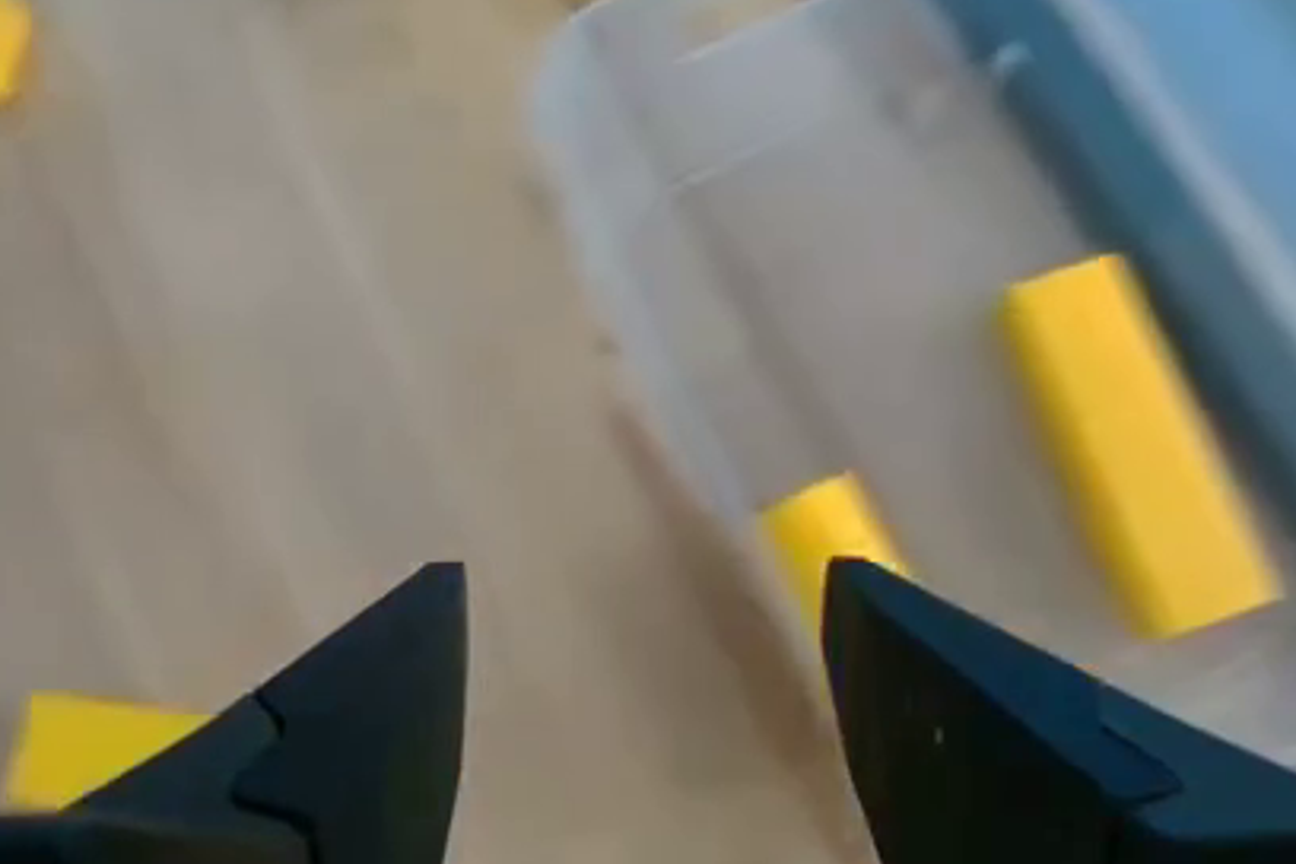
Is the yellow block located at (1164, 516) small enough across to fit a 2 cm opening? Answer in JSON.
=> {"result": false}
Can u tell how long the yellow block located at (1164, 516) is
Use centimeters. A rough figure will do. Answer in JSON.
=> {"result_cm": 9}
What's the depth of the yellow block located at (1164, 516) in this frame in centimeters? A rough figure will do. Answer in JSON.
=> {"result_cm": 24}
